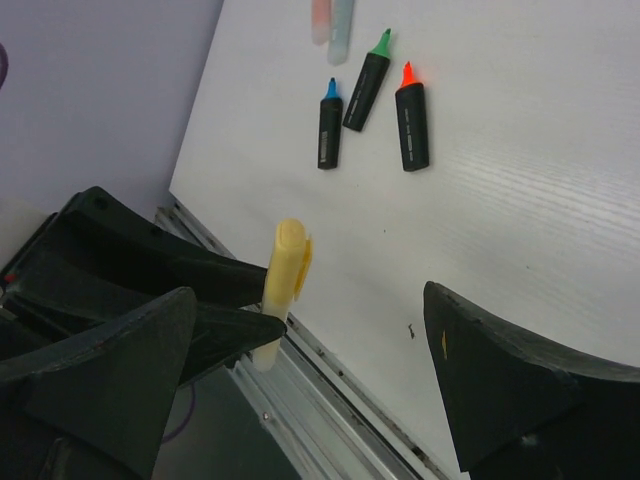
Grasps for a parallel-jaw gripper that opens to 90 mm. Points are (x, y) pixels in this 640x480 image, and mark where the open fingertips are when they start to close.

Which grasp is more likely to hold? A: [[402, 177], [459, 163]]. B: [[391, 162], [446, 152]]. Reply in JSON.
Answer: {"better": "B", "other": "slips"}

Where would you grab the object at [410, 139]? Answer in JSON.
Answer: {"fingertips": [[394, 125], [439, 108]]}

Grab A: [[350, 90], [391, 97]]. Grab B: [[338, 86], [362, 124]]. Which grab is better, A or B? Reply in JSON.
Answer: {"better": "A", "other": "blocked"}

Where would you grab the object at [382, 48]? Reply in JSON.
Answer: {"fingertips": [[352, 80], [391, 98]]}

